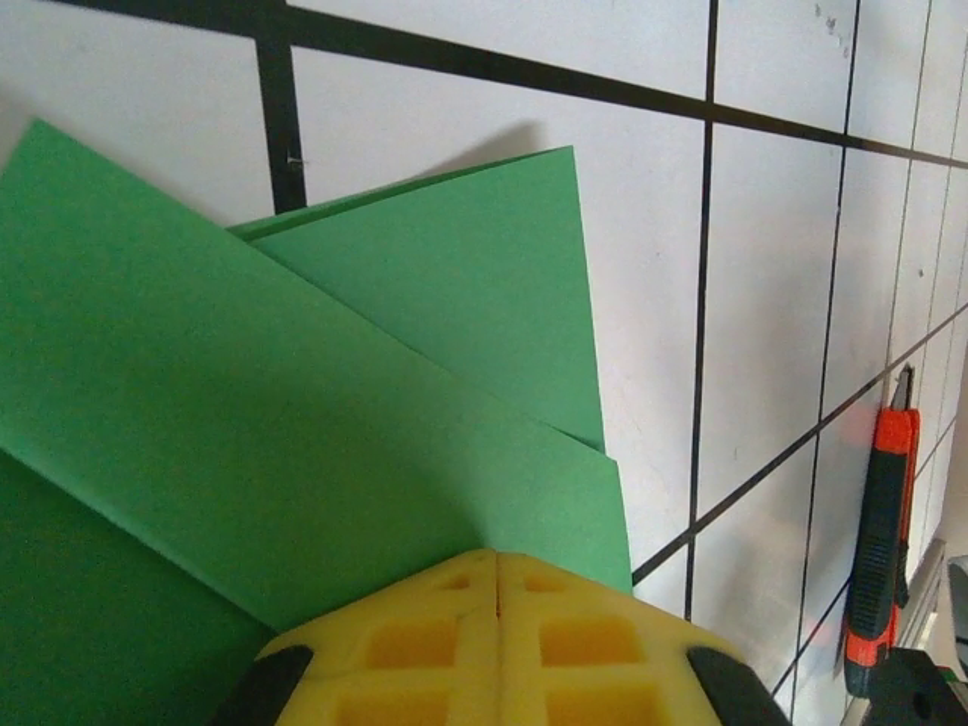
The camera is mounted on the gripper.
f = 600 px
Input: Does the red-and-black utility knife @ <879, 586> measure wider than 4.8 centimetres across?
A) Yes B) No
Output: B)
